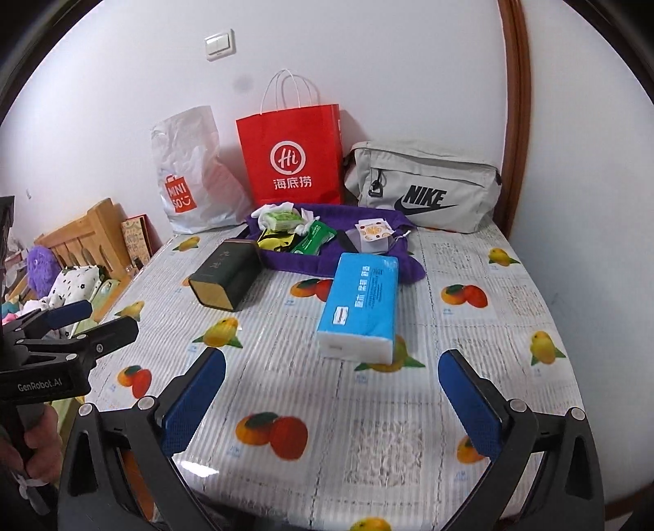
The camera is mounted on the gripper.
Query: Find the distance between the blue tissue pack @ column 361, row 304 and the camera.
Result: About 30.1 centimetres from the camera.
Query: Which one is closer up, point column 306, row 67 or the dark tea tin @ column 227, row 271?
Result: Closer: the dark tea tin @ column 227, row 271
Query: From this vantage point, how far off is the green wipes pack @ column 282, row 219?
Result: I'd say 49.1 centimetres.
Query: is the purple cloth @ column 286, row 265 more distant from the lens than the fruit-print tablecloth @ column 367, row 428
Yes or no?
Result: Yes
Query: Can you tell how far point column 293, row 75 is from the camera?
Result: Estimated at 49.4 centimetres.
Query: Which is farther from the spot the photo was taken from, the white orange-print pouch @ column 372, row 233 or the red paper bag @ column 290, row 157?
Result: My answer is the red paper bag.
Query: How far is the white Miniso bag @ column 190, row 179 from me, looking through this camera?
Result: The depth is 49.3 centimetres.
Query: please estimate depth for the grey Nike pouch @ column 425, row 185
Result: 49.2 centimetres.
